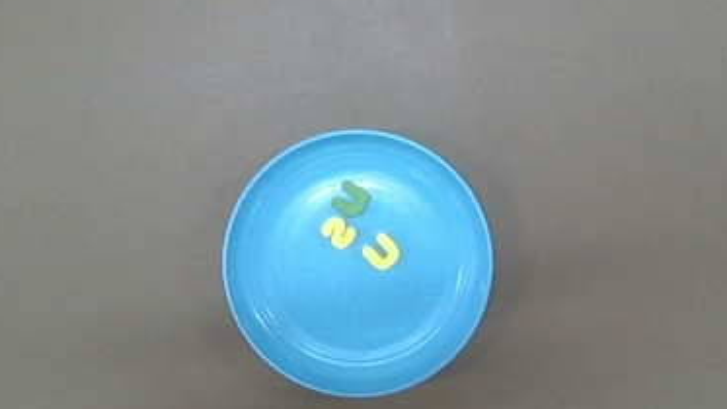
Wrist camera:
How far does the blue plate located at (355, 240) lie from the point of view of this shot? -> About 56.9 cm.
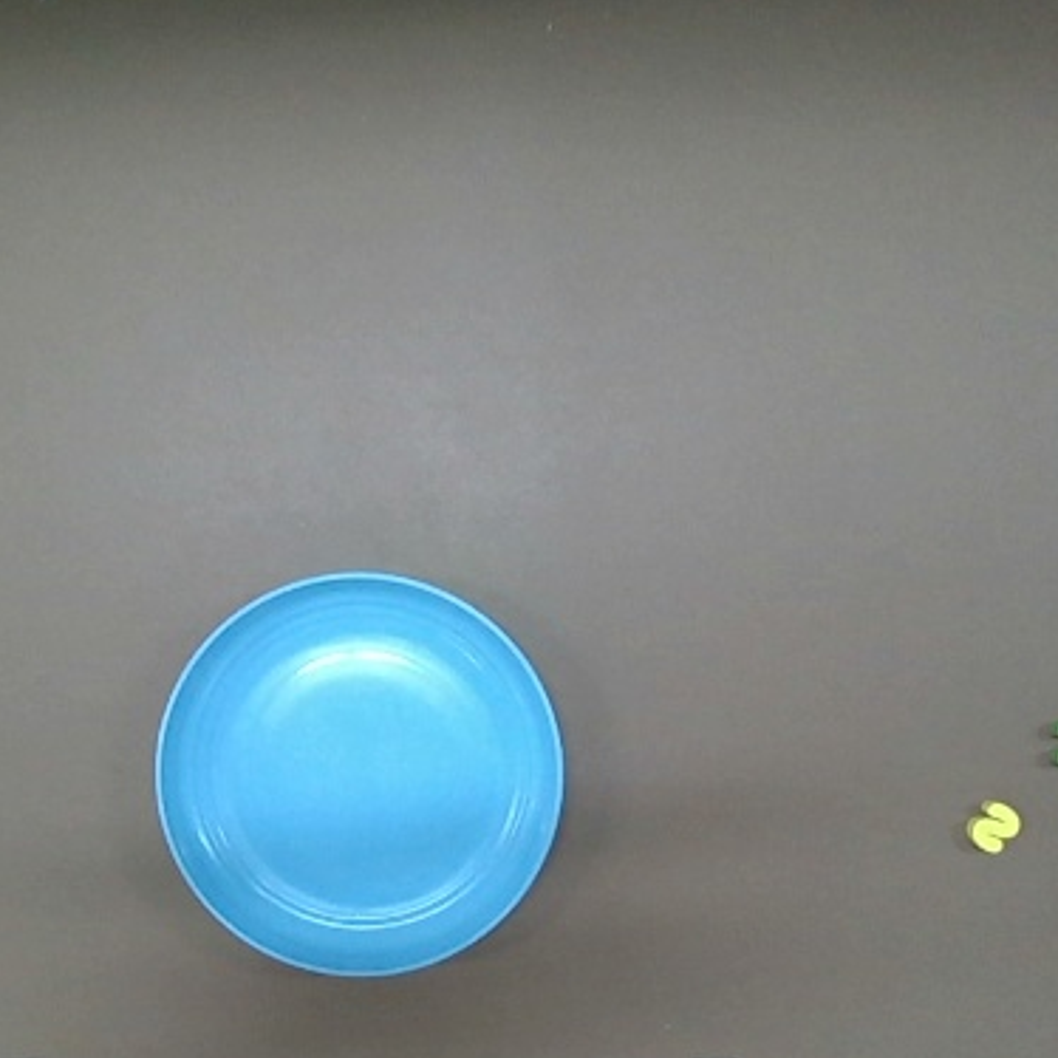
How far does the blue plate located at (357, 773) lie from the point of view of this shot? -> About 55.0 cm.
